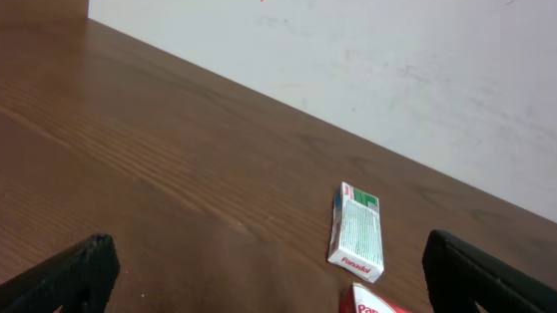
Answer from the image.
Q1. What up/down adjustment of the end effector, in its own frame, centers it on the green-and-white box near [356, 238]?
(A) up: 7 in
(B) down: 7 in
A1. B

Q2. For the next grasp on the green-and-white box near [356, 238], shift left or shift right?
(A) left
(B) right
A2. B

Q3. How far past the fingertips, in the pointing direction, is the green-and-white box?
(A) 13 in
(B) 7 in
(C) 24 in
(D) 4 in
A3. B

